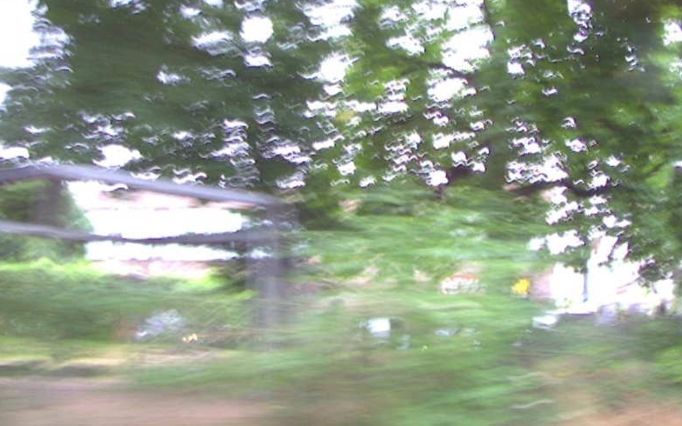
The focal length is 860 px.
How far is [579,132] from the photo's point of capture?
51.7ft

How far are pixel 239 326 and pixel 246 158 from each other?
1021 cm

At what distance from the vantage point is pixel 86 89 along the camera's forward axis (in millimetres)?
4631

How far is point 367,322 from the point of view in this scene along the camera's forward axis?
5430 millimetres

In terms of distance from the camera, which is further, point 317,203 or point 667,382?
point 317,203

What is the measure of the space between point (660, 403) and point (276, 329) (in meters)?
4.67

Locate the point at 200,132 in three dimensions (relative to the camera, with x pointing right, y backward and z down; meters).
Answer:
(-2.55, -15.73, -1.38)

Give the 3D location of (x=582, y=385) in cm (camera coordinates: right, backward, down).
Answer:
(209, -749, 145)

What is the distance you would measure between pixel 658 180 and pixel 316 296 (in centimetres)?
1968

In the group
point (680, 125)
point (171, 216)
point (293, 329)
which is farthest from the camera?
point (171, 216)

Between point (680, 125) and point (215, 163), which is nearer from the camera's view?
point (215, 163)

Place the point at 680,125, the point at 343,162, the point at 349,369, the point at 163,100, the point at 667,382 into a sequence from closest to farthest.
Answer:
the point at 163,100 < the point at 349,369 < the point at 667,382 < the point at 680,125 < the point at 343,162

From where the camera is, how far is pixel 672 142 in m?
21.8

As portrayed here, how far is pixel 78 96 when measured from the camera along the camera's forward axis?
184 inches

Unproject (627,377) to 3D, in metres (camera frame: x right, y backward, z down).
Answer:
(2.71, -8.21, 1.51)

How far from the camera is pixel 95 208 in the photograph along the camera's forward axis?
176 feet

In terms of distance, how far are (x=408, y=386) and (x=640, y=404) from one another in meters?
3.28

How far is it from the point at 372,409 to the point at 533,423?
143 centimetres

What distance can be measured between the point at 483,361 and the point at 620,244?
1976cm

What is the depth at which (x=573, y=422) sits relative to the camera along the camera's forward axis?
6.88 meters

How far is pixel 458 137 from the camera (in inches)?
1081

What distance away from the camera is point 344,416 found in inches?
230

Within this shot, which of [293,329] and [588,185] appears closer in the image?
[293,329]
